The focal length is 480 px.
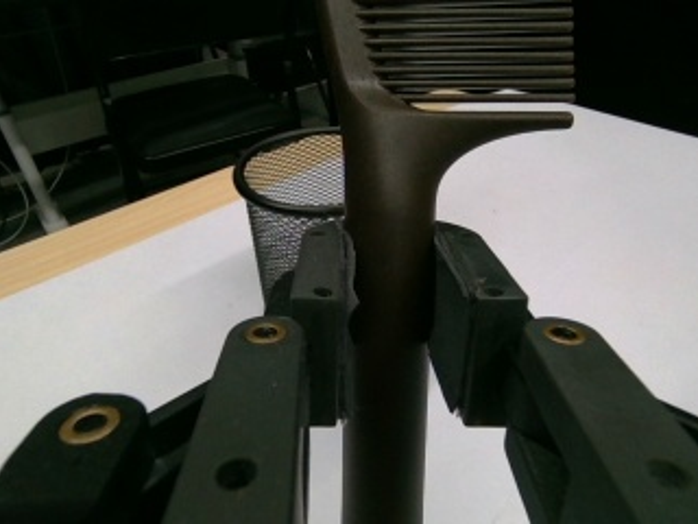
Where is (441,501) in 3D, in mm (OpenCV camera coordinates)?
(40, 103, 201)

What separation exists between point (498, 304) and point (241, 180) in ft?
0.580

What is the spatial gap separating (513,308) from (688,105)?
1070 mm

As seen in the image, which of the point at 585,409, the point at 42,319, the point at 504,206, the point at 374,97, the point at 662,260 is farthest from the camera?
the point at 504,206

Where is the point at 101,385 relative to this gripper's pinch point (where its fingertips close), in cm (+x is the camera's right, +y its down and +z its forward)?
(-14.4, 6.4, 14.3)

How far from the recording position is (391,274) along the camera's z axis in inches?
3.47

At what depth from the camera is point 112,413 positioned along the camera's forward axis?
0.198 feet

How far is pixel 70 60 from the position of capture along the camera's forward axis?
1.617 metres

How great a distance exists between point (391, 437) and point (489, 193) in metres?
0.340

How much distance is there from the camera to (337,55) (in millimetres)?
84

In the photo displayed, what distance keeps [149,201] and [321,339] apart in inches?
16.61

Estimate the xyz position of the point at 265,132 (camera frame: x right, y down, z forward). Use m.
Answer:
(-0.202, -0.314, 1.147)

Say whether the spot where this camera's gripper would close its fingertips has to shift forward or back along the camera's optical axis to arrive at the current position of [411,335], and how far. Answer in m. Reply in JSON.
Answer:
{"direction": "back", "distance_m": 0.020}

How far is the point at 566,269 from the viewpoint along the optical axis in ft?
1.051

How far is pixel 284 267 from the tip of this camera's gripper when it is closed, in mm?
134

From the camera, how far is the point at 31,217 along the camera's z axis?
1.629 meters

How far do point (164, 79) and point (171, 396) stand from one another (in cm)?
145.6

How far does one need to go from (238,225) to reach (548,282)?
0.756 feet

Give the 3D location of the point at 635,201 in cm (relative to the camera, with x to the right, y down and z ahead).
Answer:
(23.7, -5.0, 38.6)

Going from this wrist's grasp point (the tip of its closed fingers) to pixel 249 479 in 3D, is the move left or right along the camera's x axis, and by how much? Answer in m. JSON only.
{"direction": "left", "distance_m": 0.022}

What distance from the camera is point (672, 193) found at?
0.394 meters

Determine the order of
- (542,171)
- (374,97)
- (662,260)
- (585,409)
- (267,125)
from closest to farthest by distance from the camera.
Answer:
(585,409) → (374,97) → (662,260) → (542,171) → (267,125)

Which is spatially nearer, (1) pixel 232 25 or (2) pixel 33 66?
(1) pixel 232 25

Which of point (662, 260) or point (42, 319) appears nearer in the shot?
point (42, 319)

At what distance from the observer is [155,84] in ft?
4.711

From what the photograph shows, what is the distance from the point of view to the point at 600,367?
63 millimetres

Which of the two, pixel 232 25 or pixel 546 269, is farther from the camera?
pixel 232 25
